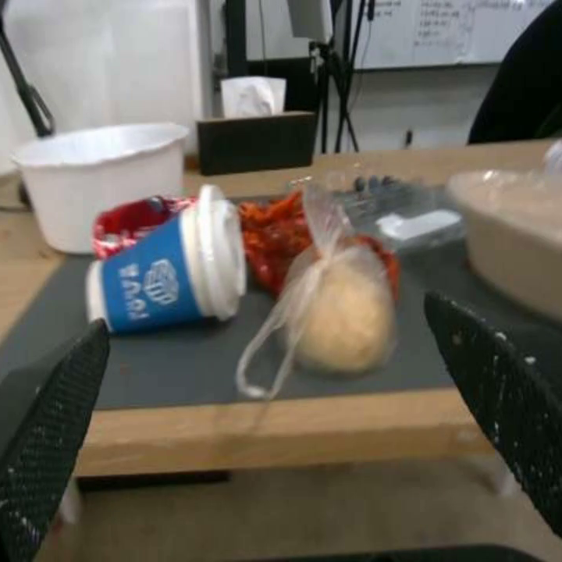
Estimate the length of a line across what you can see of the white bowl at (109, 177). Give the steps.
Physical size: about 18.7 cm
Endpoints: (33, 208), (183, 148)
Size in pixels = sqrt((183 - 33)^2 + (208 - 148)^2) = 162 px
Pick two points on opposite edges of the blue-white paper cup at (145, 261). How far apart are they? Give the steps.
Physical size: about 13.4 cm
Endpoints: (89, 269), (242, 249)
Size in pixels = sqrt((242 - 89)^2 + (269 - 249)^2) = 154 px
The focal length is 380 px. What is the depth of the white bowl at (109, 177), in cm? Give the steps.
Depth = focal length * physical size / size in pixels = 380 * 18.7 / 162 = 43.9 cm
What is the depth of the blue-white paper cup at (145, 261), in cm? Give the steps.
Depth = focal length * physical size / size in pixels = 380 * 13.4 / 154 = 33.1 cm
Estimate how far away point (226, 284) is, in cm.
30.7
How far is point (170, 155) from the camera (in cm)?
46.7
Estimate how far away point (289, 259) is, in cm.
38.1
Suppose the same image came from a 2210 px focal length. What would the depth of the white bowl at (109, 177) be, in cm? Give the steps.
Depth = focal length * physical size / size in pixels = 2210 * 18.7 / 162 = 255.1 cm
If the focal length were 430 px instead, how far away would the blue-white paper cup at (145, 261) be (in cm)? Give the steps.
Depth = focal length * physical size / size in pixels = 430 * 13.4 / 154 = 37.4 cm
